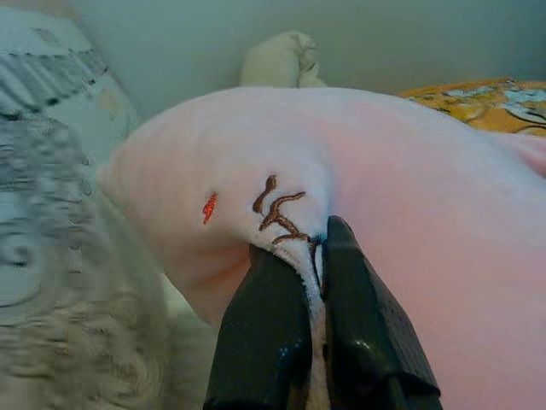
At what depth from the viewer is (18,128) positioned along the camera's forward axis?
32.5 centimetres

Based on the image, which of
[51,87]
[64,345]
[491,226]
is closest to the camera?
[491,226]

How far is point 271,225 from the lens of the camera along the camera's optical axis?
0.245 ft

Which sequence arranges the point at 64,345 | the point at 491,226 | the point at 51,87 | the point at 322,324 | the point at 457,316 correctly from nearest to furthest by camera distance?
the point at 322,324
the point at 457,316
the point at 491,226
the point at 64,345
the point at 51,87

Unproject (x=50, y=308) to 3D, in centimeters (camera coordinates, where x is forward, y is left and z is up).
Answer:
(23.1, 15.0, -6.7)

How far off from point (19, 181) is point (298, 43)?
97.4 centimetres

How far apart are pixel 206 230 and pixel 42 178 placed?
0.948 feet

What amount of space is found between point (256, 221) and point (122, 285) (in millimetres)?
283

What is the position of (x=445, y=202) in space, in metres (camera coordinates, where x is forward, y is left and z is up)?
(0.125, -0.062, 0.002)

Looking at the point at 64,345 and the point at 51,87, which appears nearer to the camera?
the point at 64,345

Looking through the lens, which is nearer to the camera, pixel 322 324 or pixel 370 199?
pixel 322 324

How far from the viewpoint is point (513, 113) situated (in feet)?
2.95

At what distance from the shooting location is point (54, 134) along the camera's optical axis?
0.39m

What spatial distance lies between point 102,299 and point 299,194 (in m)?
0.26

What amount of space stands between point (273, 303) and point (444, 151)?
11.6 cm

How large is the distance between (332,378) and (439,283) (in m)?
0.06

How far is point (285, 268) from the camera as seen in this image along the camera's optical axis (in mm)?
67

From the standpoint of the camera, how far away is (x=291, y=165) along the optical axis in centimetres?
8.9

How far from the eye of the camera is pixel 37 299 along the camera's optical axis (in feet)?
0.74

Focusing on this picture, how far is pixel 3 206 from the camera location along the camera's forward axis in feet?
0.81

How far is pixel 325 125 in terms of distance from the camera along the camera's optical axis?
0.15 metres

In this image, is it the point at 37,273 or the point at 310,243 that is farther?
the point at 37,273

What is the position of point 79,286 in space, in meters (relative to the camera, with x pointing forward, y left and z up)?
(0.266, 0.151, -0.061)
